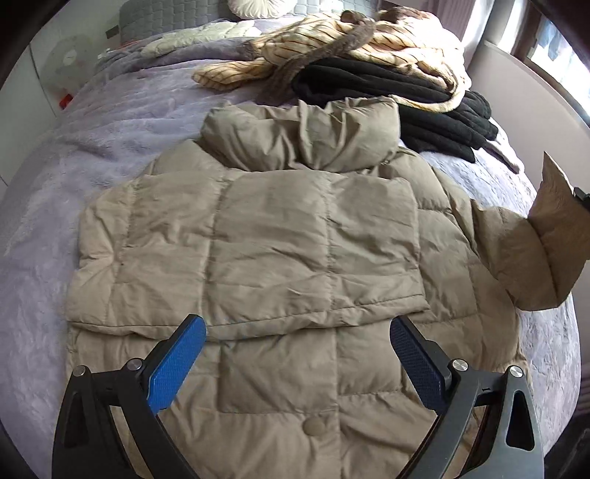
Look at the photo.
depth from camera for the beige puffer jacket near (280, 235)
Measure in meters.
0.186 meters or so.
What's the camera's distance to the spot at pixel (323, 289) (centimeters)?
I'd say 17.6 centimeters.
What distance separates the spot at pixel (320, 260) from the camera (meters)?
0.184 meters or so.
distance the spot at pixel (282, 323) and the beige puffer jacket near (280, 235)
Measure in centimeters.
approx 7.0 centimeters
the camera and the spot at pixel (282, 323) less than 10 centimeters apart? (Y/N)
N
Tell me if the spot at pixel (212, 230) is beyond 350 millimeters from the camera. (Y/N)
N
